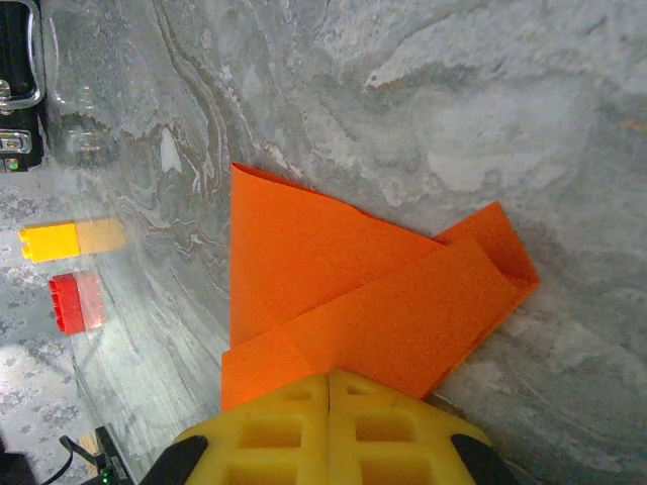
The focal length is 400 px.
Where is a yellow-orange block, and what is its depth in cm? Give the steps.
Pixel: (55, 241)
Endpoints: (46, 226), (52, 260)
Apparent size = √((52 − 46)² + (260 − 226)²) = 35 px
Real size ≈ 3.2 cm
Distance = focal length × real size ÷ apparent size = 400 × 3.2 ÷ 35 = 36.6 cm
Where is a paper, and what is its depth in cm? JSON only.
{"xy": [340, 288], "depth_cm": 8.8}
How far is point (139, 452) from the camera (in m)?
0.331
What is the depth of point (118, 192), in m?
0.229
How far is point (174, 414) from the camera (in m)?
0.222
